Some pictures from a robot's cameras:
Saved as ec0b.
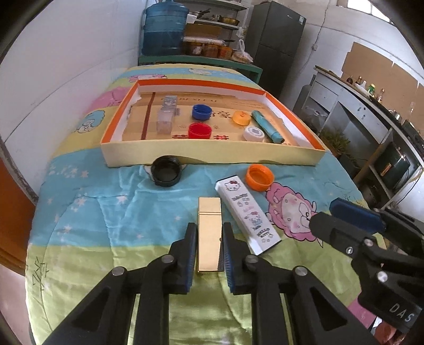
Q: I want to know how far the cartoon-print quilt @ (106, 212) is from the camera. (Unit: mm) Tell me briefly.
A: Around 121 millimeters.
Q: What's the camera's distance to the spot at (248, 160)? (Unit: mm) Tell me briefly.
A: Depth: 187 millimeters.
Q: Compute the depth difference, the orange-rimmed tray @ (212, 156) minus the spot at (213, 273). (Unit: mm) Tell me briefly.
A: By about 61 millimeters.
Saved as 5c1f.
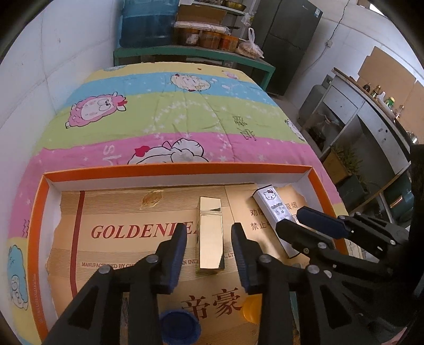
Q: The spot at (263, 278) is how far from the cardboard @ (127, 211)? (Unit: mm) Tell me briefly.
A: 118 millimeters or so.
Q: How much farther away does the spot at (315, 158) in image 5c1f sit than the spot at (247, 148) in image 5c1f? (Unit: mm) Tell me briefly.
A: 38 millimeters farther.
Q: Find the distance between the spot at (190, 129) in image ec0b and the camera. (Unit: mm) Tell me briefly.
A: 195 millimeters or so.
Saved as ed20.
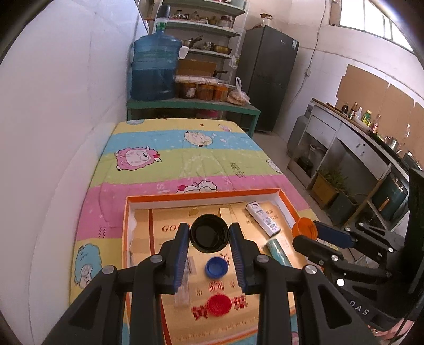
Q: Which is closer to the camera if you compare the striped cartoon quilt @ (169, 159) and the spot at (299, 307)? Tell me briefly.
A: The closer one is the spot at (299, 307).
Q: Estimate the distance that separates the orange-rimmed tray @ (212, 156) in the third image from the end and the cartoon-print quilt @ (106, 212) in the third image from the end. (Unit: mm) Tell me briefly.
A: ~119 millimeters
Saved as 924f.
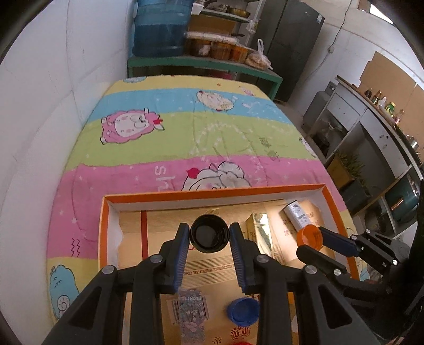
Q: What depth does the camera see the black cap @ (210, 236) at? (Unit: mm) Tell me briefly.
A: The black cap @ (210, 236) sits about 125 millimeters away.
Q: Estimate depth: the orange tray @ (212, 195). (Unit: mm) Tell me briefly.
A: It's 169 millimeters away.
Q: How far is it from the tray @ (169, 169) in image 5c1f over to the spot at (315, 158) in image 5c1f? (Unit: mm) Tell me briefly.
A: 257 millimeters or so.
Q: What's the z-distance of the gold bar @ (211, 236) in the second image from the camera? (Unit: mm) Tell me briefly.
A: Estimated at 115 millimeters.
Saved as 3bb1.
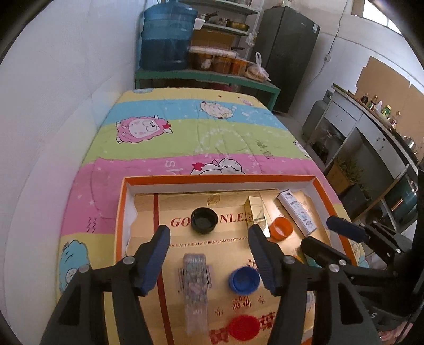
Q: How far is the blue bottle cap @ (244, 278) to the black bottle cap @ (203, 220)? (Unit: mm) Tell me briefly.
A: It comes to 81 millimeters.
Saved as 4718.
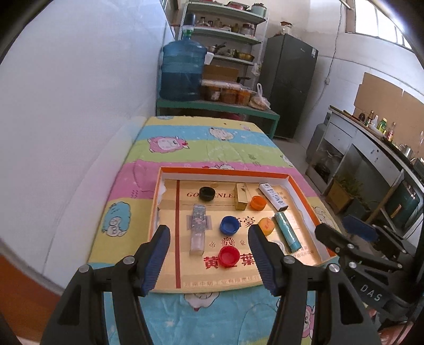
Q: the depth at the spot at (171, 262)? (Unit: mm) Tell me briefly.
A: The spot at (171, 262) sits about 204 millimeters away.
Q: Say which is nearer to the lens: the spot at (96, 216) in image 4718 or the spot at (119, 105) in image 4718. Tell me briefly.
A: Looks like the spot at (96, 216) in image 4718.
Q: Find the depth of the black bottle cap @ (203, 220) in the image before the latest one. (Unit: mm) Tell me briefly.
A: Roughly 187 millimeters.
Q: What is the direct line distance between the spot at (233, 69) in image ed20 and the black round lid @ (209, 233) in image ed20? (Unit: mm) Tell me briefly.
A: About 2023 millimeters.
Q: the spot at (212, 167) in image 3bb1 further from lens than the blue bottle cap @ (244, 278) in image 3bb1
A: yes
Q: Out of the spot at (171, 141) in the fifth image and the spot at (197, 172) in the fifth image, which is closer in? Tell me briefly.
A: Pretty sure it's the spot at (197, 172) in the fifth image.
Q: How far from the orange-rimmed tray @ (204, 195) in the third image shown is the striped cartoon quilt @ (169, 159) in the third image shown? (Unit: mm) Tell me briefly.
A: Roughly 162 millimeters in a straight line.
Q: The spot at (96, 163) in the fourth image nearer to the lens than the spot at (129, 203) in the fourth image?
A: no
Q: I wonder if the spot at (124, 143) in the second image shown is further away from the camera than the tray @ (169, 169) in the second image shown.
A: yes
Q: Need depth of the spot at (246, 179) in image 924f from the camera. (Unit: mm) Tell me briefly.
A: I'd say 222 millimeters.
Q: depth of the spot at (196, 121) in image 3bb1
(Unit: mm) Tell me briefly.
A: Its depth is about 341 millimeters.
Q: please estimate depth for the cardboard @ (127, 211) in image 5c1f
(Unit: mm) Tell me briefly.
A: It's roughly 128 millimeters from the lens.
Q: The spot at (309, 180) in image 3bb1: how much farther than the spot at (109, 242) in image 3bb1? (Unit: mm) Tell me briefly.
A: 95 millimeters behind.
